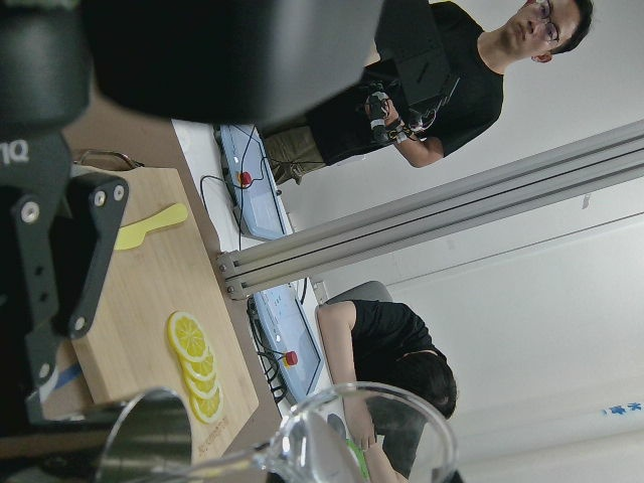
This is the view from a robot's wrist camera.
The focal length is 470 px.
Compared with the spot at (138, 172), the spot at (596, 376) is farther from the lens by 76 inches.
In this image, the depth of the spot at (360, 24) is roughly 3 inches.
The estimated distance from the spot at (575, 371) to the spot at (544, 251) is 27 inches.
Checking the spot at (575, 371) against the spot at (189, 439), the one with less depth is the spot at (189, 439).
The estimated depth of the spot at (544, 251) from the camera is 94 inches.
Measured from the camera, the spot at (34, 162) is 5 inches away.
